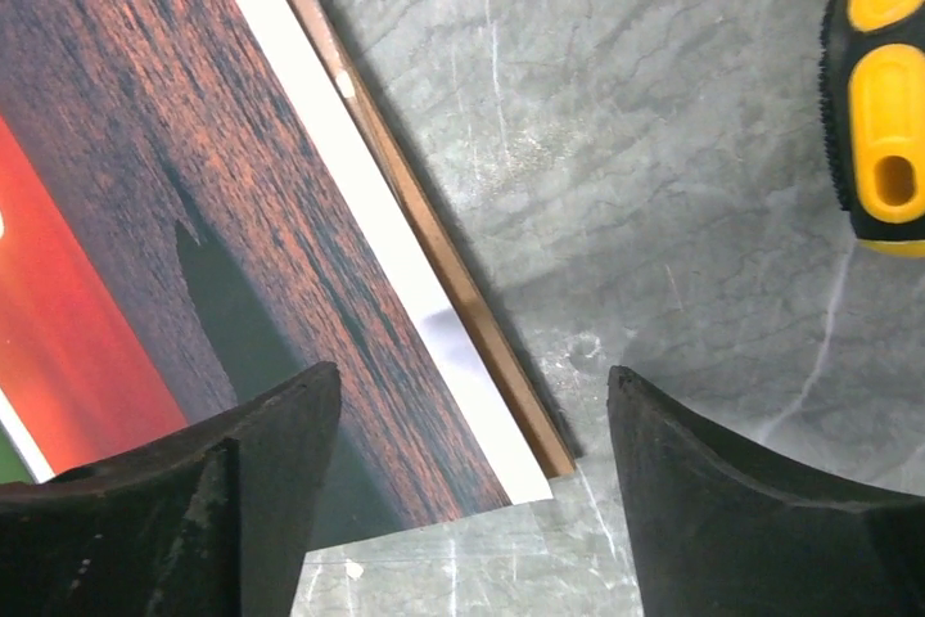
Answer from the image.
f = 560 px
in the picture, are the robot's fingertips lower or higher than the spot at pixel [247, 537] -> higher
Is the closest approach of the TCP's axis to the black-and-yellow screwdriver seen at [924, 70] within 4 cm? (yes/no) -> no
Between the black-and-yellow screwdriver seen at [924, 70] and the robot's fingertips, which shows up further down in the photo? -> the robot's fingertips
